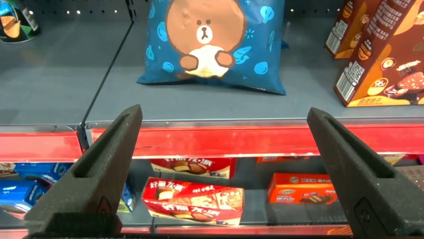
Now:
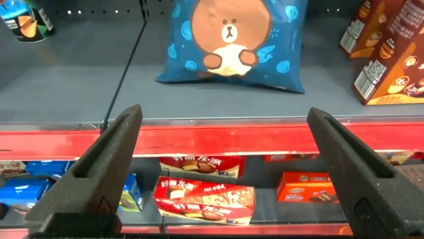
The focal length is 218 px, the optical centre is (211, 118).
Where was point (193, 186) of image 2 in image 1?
[182, 188]
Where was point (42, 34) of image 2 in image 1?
[26, 35]
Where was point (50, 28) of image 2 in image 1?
[34, 29]
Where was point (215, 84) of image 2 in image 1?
[195, 86]
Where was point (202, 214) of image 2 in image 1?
[191, 215]
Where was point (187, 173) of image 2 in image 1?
[178, 174]
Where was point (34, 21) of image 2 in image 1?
[17, 21]
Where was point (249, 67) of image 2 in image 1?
[226, 68]
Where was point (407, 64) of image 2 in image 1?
[385, 65]
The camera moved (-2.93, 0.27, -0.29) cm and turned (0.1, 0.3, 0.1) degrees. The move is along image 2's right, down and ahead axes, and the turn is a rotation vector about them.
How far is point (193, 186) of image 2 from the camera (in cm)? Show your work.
Same point in image 1: (182, 188)
Lens distortion: small
Without the rotation = (182, 188) rotated by (-0.1, -0.3, -0.1) degrees = (181, 189)
Shift in x = 181 - 193 = -12 px
Pixels from centre = 181 - 211 = -30 px
Depth = (focal length * move right - pixels from centre * move ahead) / shift = (218 * (-2.93) - (-30) * (-0.29)) / (-12) = (-638.74 - 8.7) / (-12) = -647.44 / (-12) = 54.0 cm
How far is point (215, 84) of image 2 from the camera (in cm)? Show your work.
Same point in image 1: (195, 86)
Lens distortion: small
Without the rotation = (195, 86) rotated by (-0.1, -0.3, -0.1) degrees = (194, 86)
Shift in x = 194 - 215 = -21 px
Pixels from centre = 194 - 211 = -17 px
Depth = (focal length * move right - pixels from centre * move ahead) / shift = (218 * (-2.93) - (-17) * (-0.29)) / (-21) = (-638.74 - 4.93) / (-21) = -643.67 / (-21) = 30.7 cm
